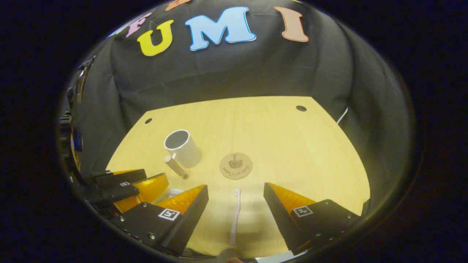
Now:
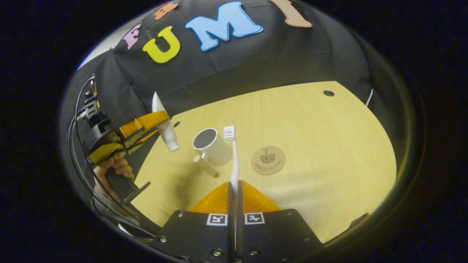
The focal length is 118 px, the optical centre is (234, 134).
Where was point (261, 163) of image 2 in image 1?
[229, 168]
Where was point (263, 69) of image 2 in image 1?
[243, 78]
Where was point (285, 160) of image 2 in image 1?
[252, 167]
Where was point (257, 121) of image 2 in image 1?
[228, 127]
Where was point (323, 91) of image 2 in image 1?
[296, 106]
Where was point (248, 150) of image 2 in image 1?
[216, 154]
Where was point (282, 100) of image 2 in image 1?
[255, 110]
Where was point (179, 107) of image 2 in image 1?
[153, 104]
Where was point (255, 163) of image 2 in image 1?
[223, 167]
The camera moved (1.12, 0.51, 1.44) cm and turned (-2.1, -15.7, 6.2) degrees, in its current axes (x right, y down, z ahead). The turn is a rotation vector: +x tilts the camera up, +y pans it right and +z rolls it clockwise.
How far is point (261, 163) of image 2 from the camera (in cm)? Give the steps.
Match in image 1: (229, 168)
Lens distortion: too large to triangulate
Estimated depth ≈ 29.0 cm
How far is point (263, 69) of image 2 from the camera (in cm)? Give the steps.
Match in image 1: (243, 78)
Lens distortion: too large to triangulate
Estimated depth ≈ 49.0 cm
